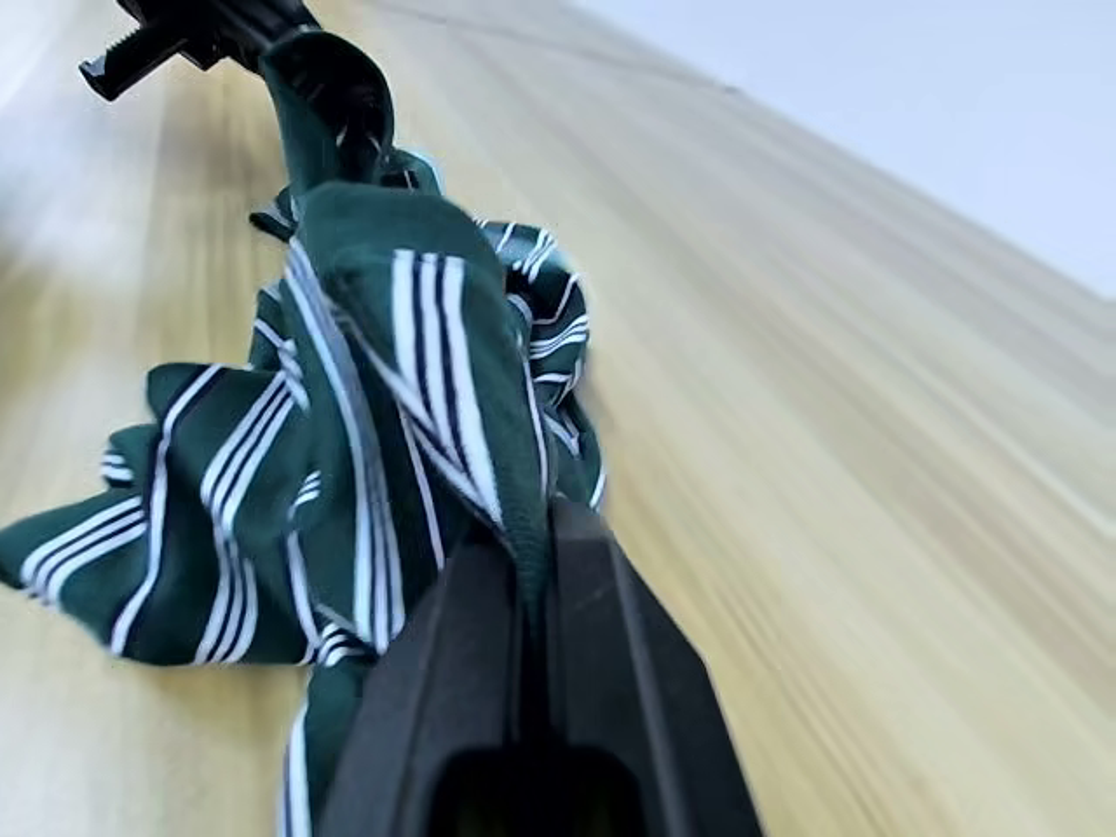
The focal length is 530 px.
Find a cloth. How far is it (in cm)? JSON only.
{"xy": [436, 426], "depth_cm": 8.0}
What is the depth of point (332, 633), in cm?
11.3
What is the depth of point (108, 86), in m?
0.256
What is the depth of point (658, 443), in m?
0.222
